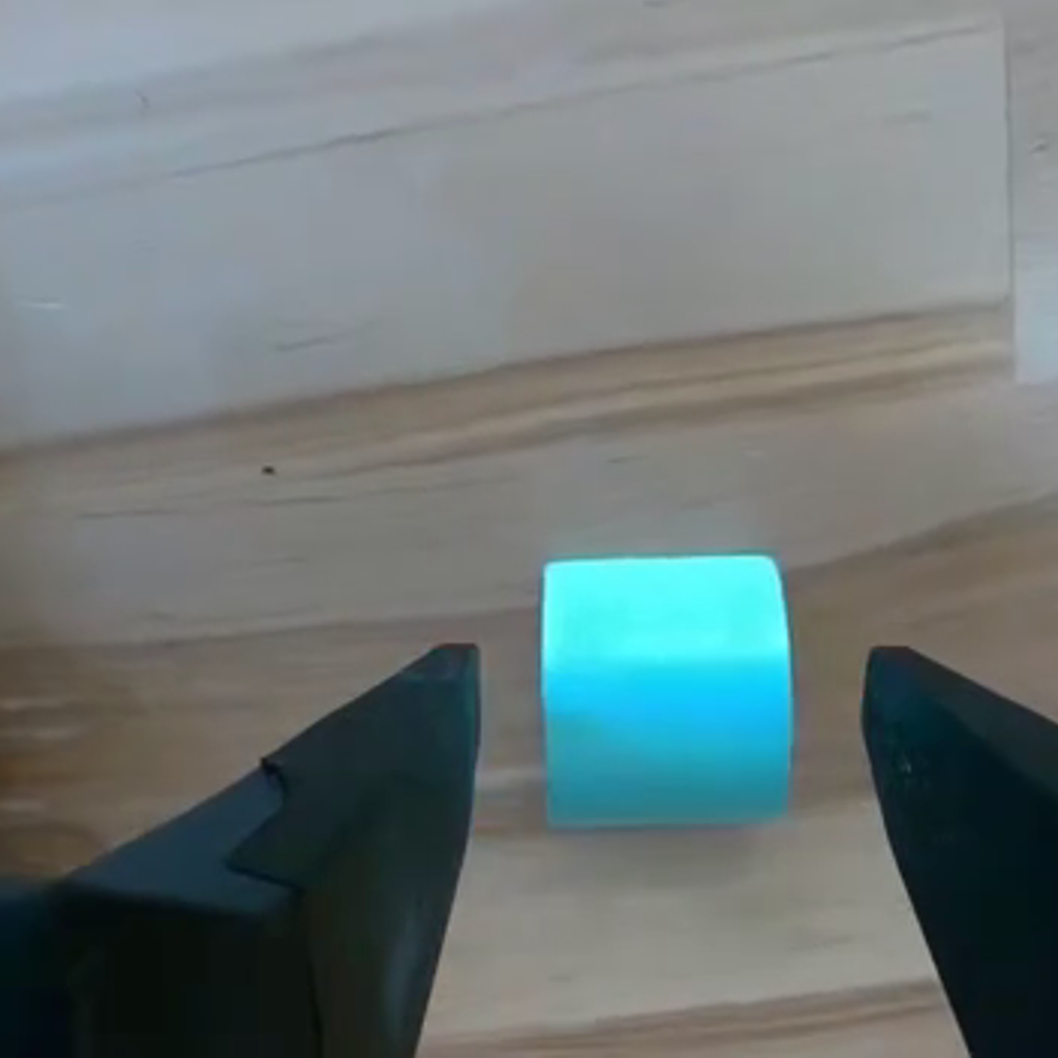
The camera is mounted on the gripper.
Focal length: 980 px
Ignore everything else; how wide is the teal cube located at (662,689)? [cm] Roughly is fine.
Approximately 3 centimetres.
